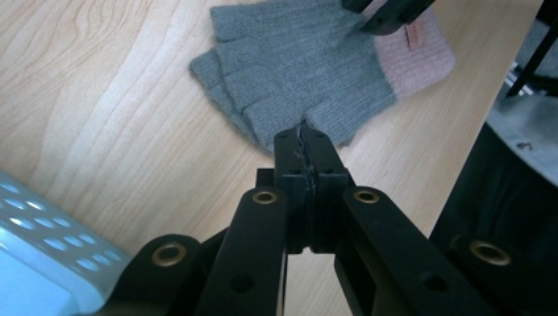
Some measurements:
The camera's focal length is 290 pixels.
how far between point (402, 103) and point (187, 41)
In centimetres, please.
~16.7 cm
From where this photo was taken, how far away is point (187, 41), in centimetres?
~19.7 cm
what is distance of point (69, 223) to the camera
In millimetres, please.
~147 mm
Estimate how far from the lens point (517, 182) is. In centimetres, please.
~24.0 cm
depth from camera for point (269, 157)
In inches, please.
~7.7 in
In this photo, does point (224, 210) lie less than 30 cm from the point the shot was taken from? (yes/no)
yes
